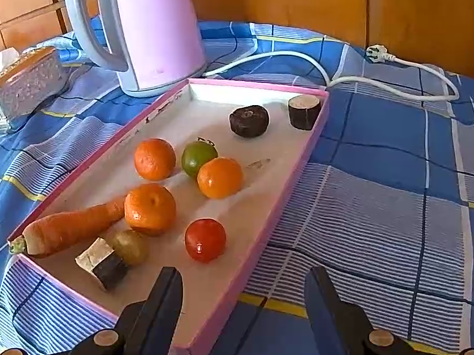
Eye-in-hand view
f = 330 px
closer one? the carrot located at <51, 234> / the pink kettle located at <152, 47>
The carrot
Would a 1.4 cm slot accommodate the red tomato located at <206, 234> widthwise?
No
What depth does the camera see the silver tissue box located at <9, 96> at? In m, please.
0.442 m
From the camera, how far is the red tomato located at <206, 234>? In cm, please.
22.1 cm
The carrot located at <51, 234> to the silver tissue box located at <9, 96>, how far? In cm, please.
38.8 cm
